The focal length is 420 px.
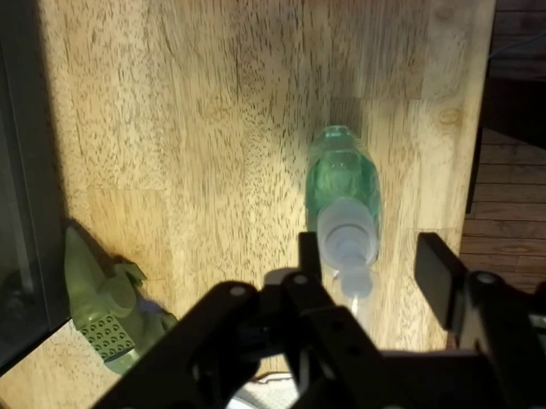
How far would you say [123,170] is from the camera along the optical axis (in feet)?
1.068

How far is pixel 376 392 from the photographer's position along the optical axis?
73 mm

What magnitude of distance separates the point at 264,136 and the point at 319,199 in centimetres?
11.8

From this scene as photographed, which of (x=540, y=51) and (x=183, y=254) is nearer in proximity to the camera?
(x=183, y=254)

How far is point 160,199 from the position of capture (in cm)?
32.9

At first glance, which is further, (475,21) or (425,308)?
(425,308)

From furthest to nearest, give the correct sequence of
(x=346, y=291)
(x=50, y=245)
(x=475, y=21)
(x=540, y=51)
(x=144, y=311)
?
(x=540, y=51) → (x=144, y=311) → (x=50, y=245) → (x=475, y=21) → (x=346, y=291)

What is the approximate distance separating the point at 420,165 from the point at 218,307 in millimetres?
233

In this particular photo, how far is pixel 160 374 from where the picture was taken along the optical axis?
8.8 cm

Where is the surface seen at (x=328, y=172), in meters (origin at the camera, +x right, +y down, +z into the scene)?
(0.027, -0.016, 0.205)

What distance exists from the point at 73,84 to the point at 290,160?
0.545ft

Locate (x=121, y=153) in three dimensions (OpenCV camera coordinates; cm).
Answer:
(-11.4, -3.8, 32.2)

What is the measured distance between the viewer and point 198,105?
0.305 m

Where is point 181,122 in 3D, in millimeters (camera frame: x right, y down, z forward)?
(-67, -60, 310)

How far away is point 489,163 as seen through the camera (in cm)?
116.0

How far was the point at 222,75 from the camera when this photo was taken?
297mm

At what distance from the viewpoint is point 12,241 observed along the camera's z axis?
290 millimetres

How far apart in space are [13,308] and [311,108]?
249mm

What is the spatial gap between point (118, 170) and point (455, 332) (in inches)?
10.70

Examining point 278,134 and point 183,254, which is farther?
point 183,254

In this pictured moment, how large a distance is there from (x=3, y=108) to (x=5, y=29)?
0.048m

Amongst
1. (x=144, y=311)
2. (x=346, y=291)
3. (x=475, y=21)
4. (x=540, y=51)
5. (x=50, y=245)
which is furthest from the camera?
(x=540, y=51)

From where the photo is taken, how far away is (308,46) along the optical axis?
0.285 m
